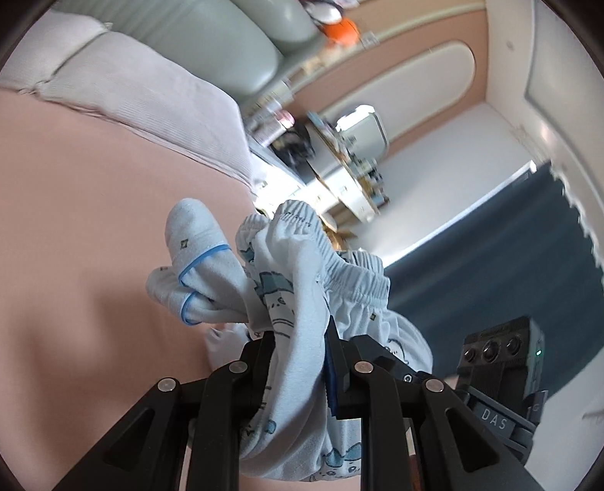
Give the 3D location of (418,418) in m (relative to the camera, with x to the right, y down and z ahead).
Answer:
(0.042, 0.061, 0.060)

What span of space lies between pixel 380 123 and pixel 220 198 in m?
1.532

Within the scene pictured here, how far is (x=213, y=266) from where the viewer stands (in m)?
0.121

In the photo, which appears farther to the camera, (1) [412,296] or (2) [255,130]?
(1) [412,296]

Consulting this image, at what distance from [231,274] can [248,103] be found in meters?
0.997

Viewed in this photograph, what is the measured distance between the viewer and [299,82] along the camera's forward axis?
40.06 inches

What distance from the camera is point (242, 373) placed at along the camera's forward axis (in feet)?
0.247

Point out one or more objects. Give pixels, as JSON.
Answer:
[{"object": "pink bed", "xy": [92, 227]}]

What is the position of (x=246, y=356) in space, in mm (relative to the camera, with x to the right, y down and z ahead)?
(-23, 46, 89)

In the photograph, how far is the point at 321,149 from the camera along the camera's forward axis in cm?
117.4

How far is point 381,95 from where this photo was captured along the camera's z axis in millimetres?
1373

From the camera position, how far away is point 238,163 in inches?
25.50

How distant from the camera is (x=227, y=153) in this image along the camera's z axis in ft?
1.989

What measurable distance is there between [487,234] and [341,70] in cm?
148.8

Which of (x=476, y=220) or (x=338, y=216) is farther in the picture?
(x=338, y=216)

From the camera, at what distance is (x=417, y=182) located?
6.109ft

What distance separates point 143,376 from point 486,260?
6.255 feet

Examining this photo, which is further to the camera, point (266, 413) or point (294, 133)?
point (294, 133)
